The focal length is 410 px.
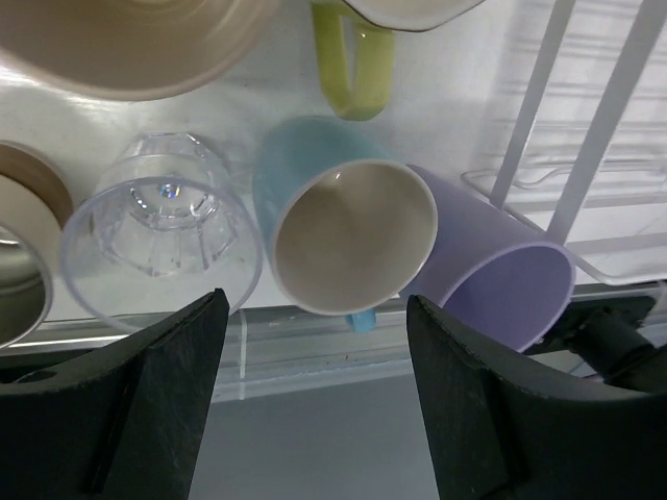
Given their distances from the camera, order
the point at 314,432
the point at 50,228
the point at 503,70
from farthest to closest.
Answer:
the point at 314,432 > the point at 503,70 > the point at 50,228

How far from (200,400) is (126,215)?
17.0 cm

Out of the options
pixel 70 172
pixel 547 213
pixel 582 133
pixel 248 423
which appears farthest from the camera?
pixel 248 423

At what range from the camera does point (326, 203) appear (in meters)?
0.263

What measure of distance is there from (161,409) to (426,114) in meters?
0.246

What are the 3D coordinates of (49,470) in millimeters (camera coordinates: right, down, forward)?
(-43, 33, 61)

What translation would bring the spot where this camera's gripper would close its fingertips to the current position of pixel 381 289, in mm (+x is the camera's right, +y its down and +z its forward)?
(32, 1, 64)

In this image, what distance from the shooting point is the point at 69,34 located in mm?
109

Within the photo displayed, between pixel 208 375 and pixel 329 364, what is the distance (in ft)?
0.881

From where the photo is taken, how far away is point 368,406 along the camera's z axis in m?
0.444

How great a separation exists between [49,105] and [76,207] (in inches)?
2.32

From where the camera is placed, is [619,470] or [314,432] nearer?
[619,470]

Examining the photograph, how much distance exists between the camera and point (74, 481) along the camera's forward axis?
6.7 cm

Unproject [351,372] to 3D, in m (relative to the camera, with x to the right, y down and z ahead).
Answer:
(0.019, 0.118, 0.403)

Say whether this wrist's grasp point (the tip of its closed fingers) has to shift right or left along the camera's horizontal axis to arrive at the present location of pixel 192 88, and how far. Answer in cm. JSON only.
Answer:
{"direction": "left", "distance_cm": 3.2}

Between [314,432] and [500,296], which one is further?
[314,432]

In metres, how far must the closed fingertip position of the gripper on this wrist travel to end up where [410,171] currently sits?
0.070

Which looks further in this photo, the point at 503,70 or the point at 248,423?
the point at 248,423

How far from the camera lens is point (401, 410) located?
0.470m

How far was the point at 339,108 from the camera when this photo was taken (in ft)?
0.549

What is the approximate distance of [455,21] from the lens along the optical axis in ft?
0.811

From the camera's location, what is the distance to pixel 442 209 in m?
0.221

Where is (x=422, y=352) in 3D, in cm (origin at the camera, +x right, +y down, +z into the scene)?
(2.8, 3.1, 12.5)

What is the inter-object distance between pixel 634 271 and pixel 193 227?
0.476 metres

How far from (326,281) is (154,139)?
12.8cm

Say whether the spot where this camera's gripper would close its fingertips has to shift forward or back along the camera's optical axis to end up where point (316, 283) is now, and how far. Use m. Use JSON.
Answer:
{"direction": "forward", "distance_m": 0.059}

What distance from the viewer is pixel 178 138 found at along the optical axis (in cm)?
23.6
